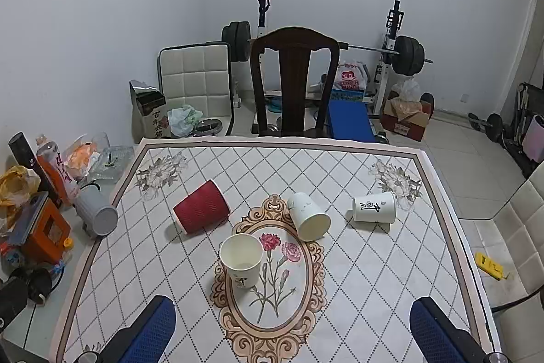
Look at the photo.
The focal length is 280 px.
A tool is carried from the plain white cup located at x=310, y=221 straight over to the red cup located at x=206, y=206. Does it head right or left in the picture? left
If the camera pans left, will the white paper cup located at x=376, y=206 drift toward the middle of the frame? no
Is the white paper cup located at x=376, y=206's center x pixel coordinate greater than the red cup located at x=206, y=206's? yes
